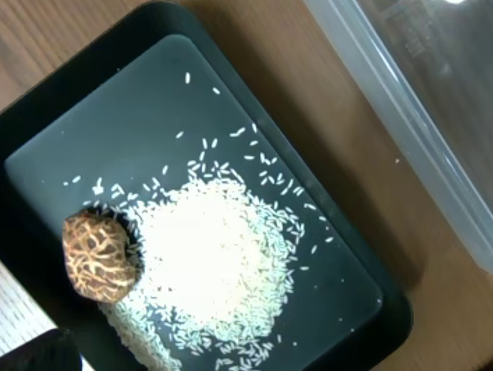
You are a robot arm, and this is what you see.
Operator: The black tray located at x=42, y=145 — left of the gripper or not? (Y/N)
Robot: Y
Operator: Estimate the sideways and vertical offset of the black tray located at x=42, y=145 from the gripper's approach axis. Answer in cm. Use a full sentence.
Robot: To center the black tray located at x=42, y=145 on the tool axis, the gripper moves 17.5 cm to the left and 3.7 cm down.
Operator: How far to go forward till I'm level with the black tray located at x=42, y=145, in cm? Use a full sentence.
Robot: Moving straight along its axis, the tool tip reaches the level of the black tray located at x=42, y=145 after 22.2 cm.
